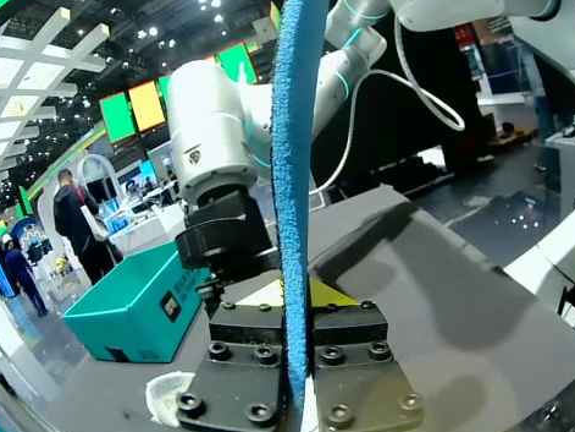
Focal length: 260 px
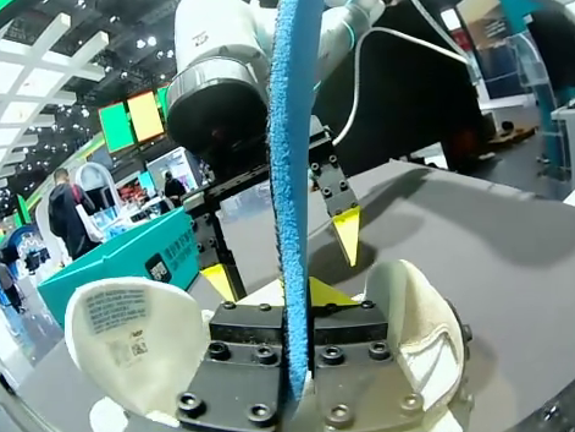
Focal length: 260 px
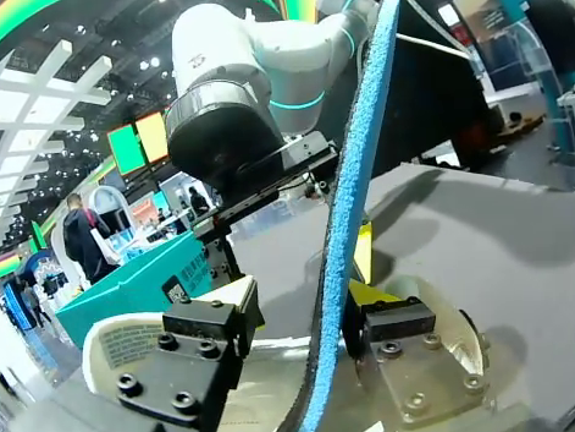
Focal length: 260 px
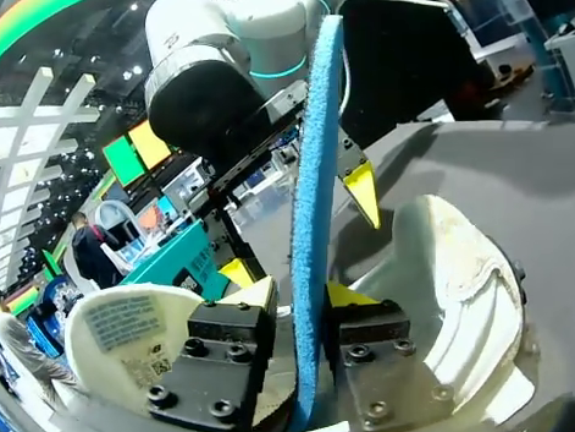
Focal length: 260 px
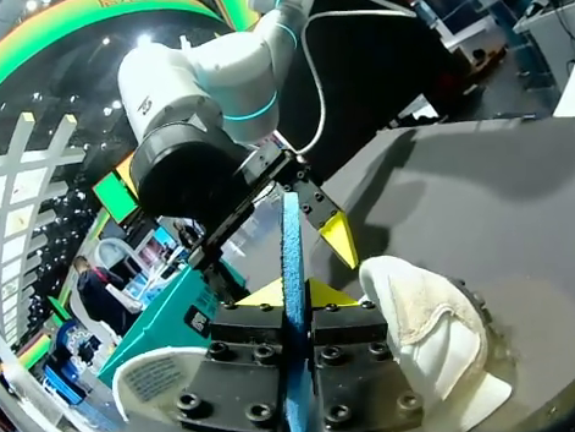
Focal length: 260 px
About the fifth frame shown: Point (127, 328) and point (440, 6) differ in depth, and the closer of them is point (127, 328).
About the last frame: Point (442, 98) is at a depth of 229cm.
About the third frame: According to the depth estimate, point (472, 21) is 306cm from the camera.
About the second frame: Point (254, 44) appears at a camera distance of 21cm.
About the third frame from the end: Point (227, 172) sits 19cm from the camera.
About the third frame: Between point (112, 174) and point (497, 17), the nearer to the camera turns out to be point (497, 17).
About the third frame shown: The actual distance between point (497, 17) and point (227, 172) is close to 592cm.
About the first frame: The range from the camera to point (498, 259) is 117cm.
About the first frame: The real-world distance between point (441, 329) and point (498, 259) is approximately 139cm.
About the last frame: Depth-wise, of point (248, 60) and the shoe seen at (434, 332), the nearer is the shoe seen at (434, 332).
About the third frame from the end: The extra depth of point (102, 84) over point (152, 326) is 459cm.
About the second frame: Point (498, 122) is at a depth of 280cm.
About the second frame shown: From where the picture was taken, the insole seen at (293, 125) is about 7cm away.
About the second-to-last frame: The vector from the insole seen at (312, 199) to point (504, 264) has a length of 7cm.
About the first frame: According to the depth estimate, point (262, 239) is 27cm from the camera.
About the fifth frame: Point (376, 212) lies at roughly 42cm from the camera.
